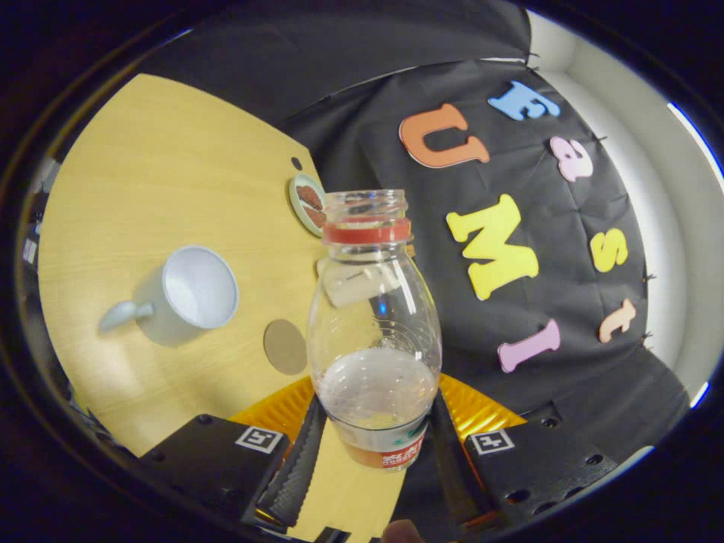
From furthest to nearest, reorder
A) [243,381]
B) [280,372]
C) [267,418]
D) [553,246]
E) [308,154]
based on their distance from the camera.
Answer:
[308,154] > [553,246] > [280,372] > [243,381] > [267,418]

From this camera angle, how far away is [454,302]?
81.9 cm

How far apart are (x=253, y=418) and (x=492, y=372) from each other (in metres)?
0.984

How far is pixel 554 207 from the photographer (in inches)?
29.11

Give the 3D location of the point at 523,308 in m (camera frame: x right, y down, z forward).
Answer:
(0.598, 0.156, 0.773)

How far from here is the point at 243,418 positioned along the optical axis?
0.265ft

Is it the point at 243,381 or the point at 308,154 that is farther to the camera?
the point at 308,154

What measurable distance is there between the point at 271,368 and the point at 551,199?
43.39 inches

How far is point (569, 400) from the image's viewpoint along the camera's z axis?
2.138ft

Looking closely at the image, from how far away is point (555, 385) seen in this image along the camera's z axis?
0.737m

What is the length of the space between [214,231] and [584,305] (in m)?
1.250

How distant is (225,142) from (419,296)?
2.035 feet

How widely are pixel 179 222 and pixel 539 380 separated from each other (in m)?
1.278

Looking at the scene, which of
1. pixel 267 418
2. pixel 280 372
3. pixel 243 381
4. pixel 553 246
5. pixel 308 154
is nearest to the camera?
pixel 267 418

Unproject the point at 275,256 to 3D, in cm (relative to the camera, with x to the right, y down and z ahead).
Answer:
(-16.5, -3.3, 45.2)

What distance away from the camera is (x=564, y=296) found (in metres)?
0.741

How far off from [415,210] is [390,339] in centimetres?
81.4

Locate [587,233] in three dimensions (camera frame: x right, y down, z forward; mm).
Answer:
(955, -204, 711)

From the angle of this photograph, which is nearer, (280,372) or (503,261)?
(280,372)

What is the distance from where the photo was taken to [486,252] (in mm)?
795

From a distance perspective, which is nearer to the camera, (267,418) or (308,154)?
(267,418)

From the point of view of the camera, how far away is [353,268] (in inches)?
3.47

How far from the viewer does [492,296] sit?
2.604 feet
